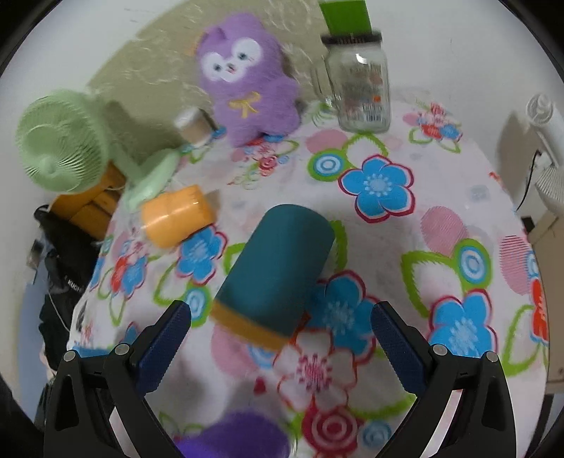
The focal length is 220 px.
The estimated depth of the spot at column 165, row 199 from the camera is 22.6 centimeters.
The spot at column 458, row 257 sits 14.9 centimeters from the camera.
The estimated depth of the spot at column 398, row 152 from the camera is 22.5 centimeters.
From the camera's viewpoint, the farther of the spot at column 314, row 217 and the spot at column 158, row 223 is the spot at column 158, row 223.
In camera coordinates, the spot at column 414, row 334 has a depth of 7.3 centimeters.
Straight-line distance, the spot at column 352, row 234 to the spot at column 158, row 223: 20.9 centimeters.
